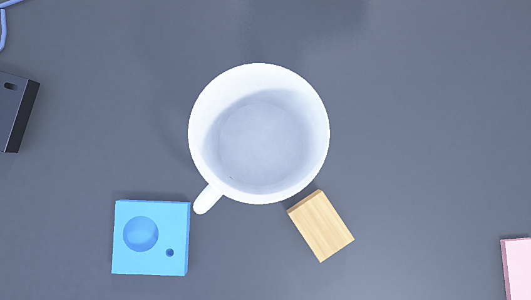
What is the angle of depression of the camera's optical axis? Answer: 87°
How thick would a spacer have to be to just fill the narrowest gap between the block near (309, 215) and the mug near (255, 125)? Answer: 2.5 centimetres
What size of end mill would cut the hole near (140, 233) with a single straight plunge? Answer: 3.3 centimetres
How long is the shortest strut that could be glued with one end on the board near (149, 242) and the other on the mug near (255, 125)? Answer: 3.1 centimetres
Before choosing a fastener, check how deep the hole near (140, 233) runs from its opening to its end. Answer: 0.9 centimetres
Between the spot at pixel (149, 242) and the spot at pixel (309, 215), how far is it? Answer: 15.3 centimetres
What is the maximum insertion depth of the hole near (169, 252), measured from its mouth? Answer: 0.6 centimetres
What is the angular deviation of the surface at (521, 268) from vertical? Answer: 90°
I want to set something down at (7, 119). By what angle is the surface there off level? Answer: 0°
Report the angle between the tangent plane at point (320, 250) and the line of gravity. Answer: 90°
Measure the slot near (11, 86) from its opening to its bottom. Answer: 0.6 centimetres
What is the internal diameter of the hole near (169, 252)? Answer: 0.8 centimetres
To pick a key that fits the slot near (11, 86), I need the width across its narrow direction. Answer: 0.6 centimetres
